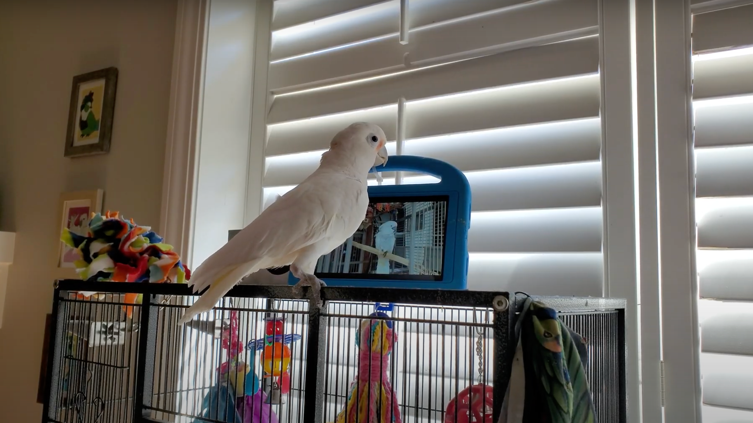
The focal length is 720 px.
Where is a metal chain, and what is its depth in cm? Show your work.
Position in the image: (480, 348)
Endpoints: (474, 309), (480, 383)
Span in pixels = sqrt((480 - 474)^2 + (383 - 309)^2) = 74 px
Physical span ≈ 7.9 cm
Depth = focal length * physical span / span in pixels = 720 * 7.9 / 74 = 76.9 cm
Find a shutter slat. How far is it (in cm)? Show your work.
Position in the image: (499, 186)
Endpoints: (264, 179), (599, 190)
Span in pixels = sqrt((599 - 264)^2 + (190 - 179)^2) = 335 px
Physical span ≈ 51.5 cm
Depth = focal length * physical span / span in pixels = 720 * 51.5 / 335 = 110.7 cm
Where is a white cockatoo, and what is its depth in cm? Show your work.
Position in the image: (299, 220)
Endpoints: (178, 324), (385, 143)
Span in pixels = sqrt((385 - 178)^2 + (324 - 143)^2) = 275 px
Physical span ≈ 32.3 cm
Depth = focal length * physical span / span in pixels = 720 * 32.3 / 275 = 84.6 cm
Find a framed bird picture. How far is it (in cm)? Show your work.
Position in the image: (91, 113)
Endpoints: (82, 155), (101, 69)
Span in pixels = sqrt((101 - 82)^2 + (155 - 69)^2) = 88 px
Physical span ≈ 19.5 cm
Depth = focal length * physical span / span in pixels = 720 * 19.5 / 88 = 159.5 cm
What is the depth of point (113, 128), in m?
1.572
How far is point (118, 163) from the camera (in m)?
1.545
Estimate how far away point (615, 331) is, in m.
0.947
